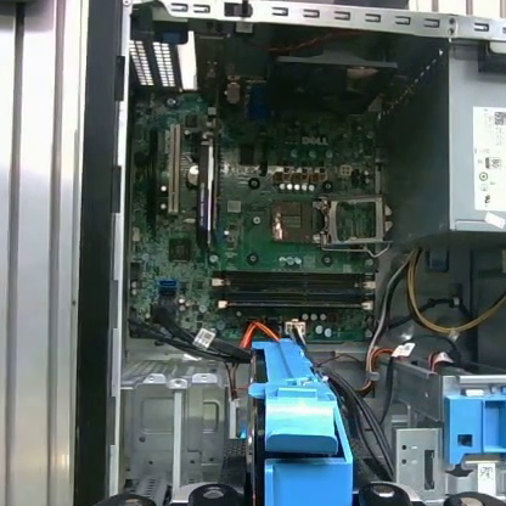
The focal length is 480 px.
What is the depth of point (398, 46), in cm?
35.6
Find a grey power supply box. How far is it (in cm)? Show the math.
Position in the image: (468, 173)
Opposite edges: (462, 48), (470, 236)
Apparent size = √((470 − 462)² + (236 − 48)²) = 188 px
True size ≈ 14.1 cm
Distance = focal length × true size ÷ apparent size = 480 × 14.1 ÷ 188 = 36.0 cm
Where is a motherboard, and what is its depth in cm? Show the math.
Position in the image: (259, 224)
Opposite edges: (256, 318), (261, 85)
Apparent size = √((261 − 256)² + (318 − 85)²) = 233 px
True size ≈ 22.1 cm
Distance = focal length × true size ÷ apparent size = 480 × 22.1 ÷ 233 = 45.5 cm
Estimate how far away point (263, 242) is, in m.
0.479
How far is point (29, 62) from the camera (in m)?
0.485
